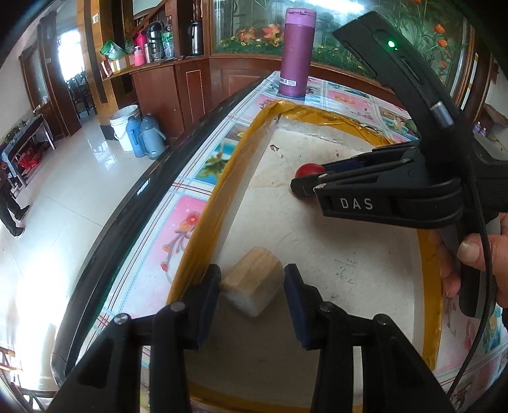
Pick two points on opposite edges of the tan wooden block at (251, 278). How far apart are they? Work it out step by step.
True size ≈ 3.0 cm
Edges: (235, 264), (274, 297)
Size in pixels = √((274 − 235)² + (297 − 264)²) = 51 px
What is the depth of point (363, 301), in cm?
12.5
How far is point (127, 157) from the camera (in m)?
1.444
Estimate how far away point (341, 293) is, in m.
0.130
